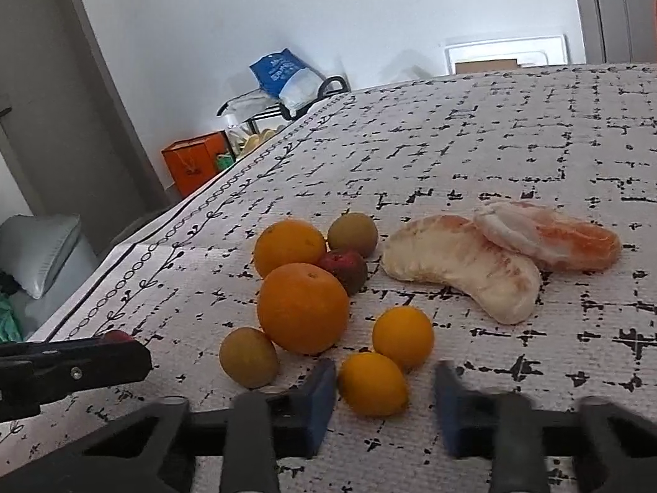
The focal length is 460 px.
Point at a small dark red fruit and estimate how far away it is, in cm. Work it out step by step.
Position in the image: (347, 266)
Endpoints: (330, 251), (365, 284)
Span in the image = √((365 − 330)² + (284 − 251)²) = 48 px
Real span ≈ 2.4 cm
Depth = focal length × real span ÷ span in the image = 460 × 2.4 ÷ 48 = 23.0 cm
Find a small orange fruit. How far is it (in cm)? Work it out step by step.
Position in the image: (302, 305)
Endpoints: (258, 293), (347, 323)
Span in the image = √((347 − 258)² + (323 − 293)²) = 94 px
Real span ≈ 4.1 cm
Depth = focal length × real span ÷ span in the image = 460 × 4.1 ÷ 94 = 20.1 cm
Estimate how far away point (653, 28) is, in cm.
126.4
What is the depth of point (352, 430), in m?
0.163
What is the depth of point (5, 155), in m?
1.722
